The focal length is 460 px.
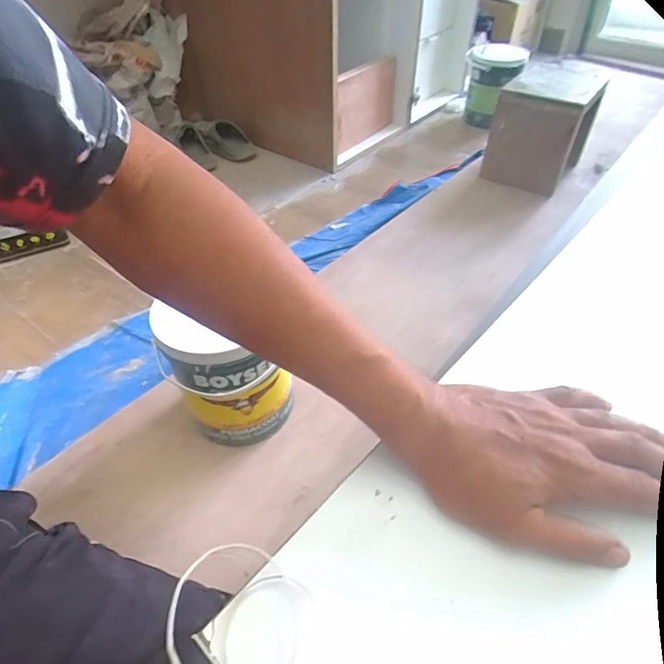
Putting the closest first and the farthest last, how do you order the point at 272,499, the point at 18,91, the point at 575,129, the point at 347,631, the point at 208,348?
the point at 18,91
the point at 347,631
the point at 208,348
the point at 272,499
the point at 575,129

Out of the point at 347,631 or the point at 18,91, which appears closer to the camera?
the point at 18,91

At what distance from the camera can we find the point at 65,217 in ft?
0.741

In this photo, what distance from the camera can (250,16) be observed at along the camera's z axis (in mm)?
1142

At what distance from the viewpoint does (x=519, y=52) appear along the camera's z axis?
1427 millimetres

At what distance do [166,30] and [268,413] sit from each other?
1.322 metres

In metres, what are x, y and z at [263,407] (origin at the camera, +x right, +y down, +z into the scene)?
(-0.097, 0.106, 0.649)

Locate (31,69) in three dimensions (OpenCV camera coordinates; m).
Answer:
(-0.122, -0.106, 0.187)

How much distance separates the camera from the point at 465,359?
1.211 feet

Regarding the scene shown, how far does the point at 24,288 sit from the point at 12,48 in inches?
39.81

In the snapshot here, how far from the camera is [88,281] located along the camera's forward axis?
1.066m

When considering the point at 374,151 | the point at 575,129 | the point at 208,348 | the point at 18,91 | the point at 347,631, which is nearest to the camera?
the point at 18,91

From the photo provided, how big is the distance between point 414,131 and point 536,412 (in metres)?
1.580

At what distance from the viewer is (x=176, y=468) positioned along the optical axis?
2.197 feet

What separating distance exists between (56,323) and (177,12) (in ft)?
3.226

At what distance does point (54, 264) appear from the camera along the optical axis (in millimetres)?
1087

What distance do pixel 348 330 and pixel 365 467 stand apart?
0.095 meters

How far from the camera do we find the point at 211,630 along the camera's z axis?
0.782 feet

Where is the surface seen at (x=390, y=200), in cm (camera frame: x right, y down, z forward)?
(15.9, -35.4, 125.2)

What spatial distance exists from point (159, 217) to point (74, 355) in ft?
2.446

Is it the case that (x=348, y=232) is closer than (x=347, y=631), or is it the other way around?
(x=347, y=631)

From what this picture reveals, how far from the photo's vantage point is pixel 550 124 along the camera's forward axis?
1.097 meters

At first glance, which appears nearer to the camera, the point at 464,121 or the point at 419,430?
the point at 419,430
